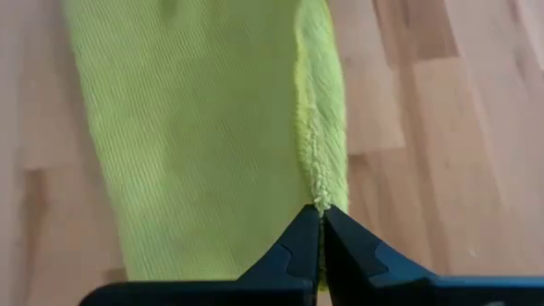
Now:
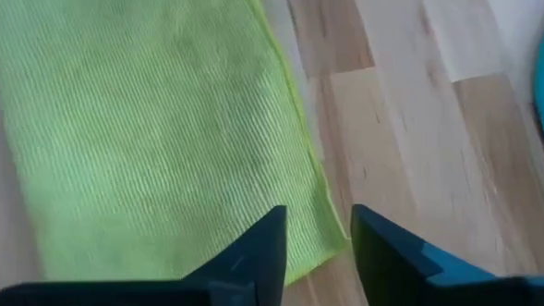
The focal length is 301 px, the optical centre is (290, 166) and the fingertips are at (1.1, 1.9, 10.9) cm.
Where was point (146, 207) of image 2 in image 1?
[209, 200]
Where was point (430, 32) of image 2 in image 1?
[519, 18]
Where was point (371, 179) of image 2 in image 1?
[453, 171]
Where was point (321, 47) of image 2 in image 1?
[404, 37]
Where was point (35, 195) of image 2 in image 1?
[113, 188]
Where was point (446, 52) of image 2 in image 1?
[537, 41]
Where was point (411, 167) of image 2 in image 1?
[495, 158]
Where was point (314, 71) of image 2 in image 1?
[396, 61]
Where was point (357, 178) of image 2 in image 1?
[439, 168]
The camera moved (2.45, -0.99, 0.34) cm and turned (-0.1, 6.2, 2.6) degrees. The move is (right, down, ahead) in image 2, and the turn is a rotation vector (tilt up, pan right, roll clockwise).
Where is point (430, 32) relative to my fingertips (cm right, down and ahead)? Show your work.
Same point in image 1: (519, 18)
Lens distortion: small
Without the rotation = (519, 18) rotated by (0.1, -6.2, -2.6) degrees = (465, 19)
Shift in x = 465 − 430 = 35 px
Pixels from centre = 465 − 290 = 175 px
Depth = (focal length × move right − pixels from centre × move ahead) / shift = (301 × 2.45 − 175 × 0.34) / 35 = (737.45 − 59.5) / 35 = 677.95 / 35 = 19.4 cm
Right of the camera = (x − centre x) × depth / focal length = (430 − 290) × 19.4 / 301 = 9.0 cm
Down from the camera = (y − centre y) × depth / focal length = (32 − 166) × 19.4 / 301 = -8.6 cm
From the fingertips = (right, down, depth) − fingertips = (9.0, -8.6, 19.4) − (1.1, 1.9, 10.9) = (7.9, -10.5, 8.5) cm
Between the fingers? no
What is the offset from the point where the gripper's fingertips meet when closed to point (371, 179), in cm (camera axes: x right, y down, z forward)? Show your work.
Same point in image 1: (453, 171)
Lens distortion: small
Without the rotation = (453, 171) rotated by (0.1, -6.2, -2.6) degrees = (413, 164)
Shift in x = 413 − 371 = 42 px
Pixels from centre = 413 − 290 = 123 px
Depth = (focal length × move right − pixels from centre × move ahead) / shift = (301 × 2.45 − 123 × 0.34) / 42 = (737.45 − 41.82) / 42 = 695.63 / 42 = 16.6 cm
Right of the camera = (x − centre x) × depth / focal length = (371 − 290) × 16.6 / 301 = 4.5 cm
Down from the camera = (y − centre y) × depth / focal length = (179 − 166) × 16.6 / 301 = 0.7 cm
From the fingertips = (right, down, depth) − fingertips = (4.5, 0.7, 16.6) − (1.1, 1.9, 10.9) = (3.4, -1.2, 5.7) cm
Between the fingers? no
